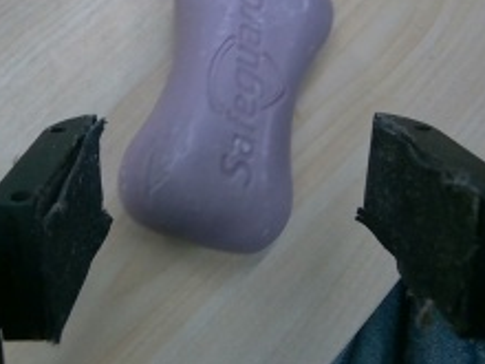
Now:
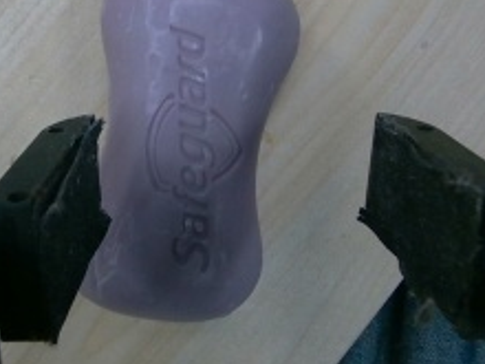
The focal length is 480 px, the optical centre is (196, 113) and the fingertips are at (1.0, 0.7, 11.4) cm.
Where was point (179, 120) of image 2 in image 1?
[237, 57]
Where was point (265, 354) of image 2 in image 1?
[285, 318]
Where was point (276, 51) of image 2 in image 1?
[317, 19]
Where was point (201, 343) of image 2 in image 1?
[226, 296]
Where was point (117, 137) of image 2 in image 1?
[183, 69]
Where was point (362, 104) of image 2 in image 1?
[378, 98]
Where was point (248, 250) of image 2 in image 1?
[284, 181]
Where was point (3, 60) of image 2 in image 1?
[82, 20]
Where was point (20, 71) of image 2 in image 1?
[95, 30]
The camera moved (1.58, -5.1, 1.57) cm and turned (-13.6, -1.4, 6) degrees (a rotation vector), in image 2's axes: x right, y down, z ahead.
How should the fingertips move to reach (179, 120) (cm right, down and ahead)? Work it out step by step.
Same point in image 1: (237, 57)
Lens distortion: small
With the camera's turn undone = (237, 57) rotated by (13.6, 1.4, -6) degrees = (239, -69)
Parallax in y = -69 − 120 = -189 px
Pixels from centre = -69 − 113 = -182 px
Depth = (focal length × move down − pixels from centre × move ahead) ÷ parallax = (480 × (-5.1) − (-182) × 1.57) ÷ (-189) = (-2448 − (-285.74)) ÷ (-189) = -2162.26 ÷ (-189) = 11.4 cm
Right of the camera = (x − centre x) × depth ÷ focal length = (179 − 196) × 11.4 ÷ 480 = -0.4 cm
Down from the camera = (y − centre y) × depth ÷ focal length = (120 − 113) × 11.4 ÷ 480 = 0.2 cm
Offset = (right, down, depth) − fingertips = (-0.4, 0.2, 11.4) − (1.0, 0.7, 11.4) = (-1.4, -0.5, 0.0) cm
If I closed now, would that point be between the fingertips? yes
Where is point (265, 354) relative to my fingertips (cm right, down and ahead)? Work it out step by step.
Same point in image 1: (285, 318)
Lens distortion: small
With the camera's turn undone = (285, 318) rotated by (13.6, 1.4, -6) degrees = (305, 184)
Parallax in y = 184 − 354 = -170 px
Pixels from centre = 184 − 113 = 71 px
Depth = (focal length × move down − pixels from centre × move ahead) ÷ parallax = (480 × (-5.1) − 71 × 1.57) ÷ (-170) = (-2448 − 111.47) ÷ (-170) = -2559.47 ÷ (-170) = 15.1 cm
Right of the camera = (x − centre x) × depth ÷ focal length = (265 − 196) × 15.1 ÷ 480 = 2.2 cm
Down from the camera = (y − centre y) × depth ÷ focal length = (354 − 113) × 15.1 ÷ 480 = 7.6 cm
Offset = (right, down, depth) − fingertips = (2.2, 7.6, 15.1) − (1.0, 0.7, 11.4) = (1.2, 6.9, 3.7) cm
If I closed now, would that point be between the fingertips? no
